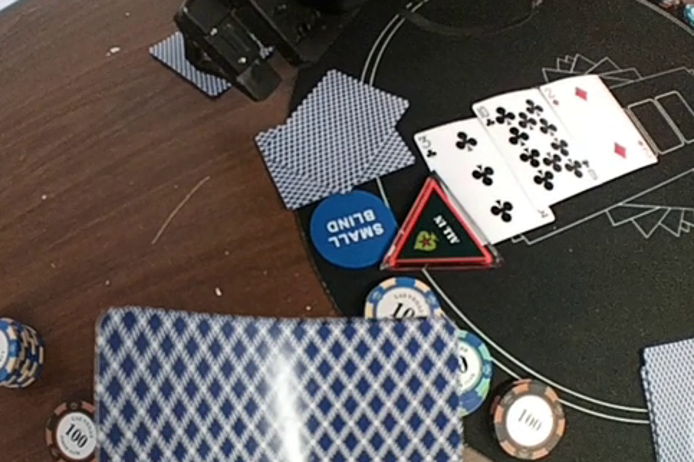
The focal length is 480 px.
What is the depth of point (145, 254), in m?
0.285
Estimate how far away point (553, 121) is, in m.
0.296
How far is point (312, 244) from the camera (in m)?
0.276
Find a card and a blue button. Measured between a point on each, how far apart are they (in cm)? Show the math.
Card: at (459, 151), depth ≈ 29.1 cm
Blue button: at (354, 227), depth ≈ 27.4 cm
Gap across the image ≈ 8.5 cm
Depth gap = 29.1 - 27.4 = 1.7 cm
Straight-line distance = sqrt(gap across the image^2 + depth gap^2) = sqrt(8.5^2 + 1.7^2) = 8.7 cm
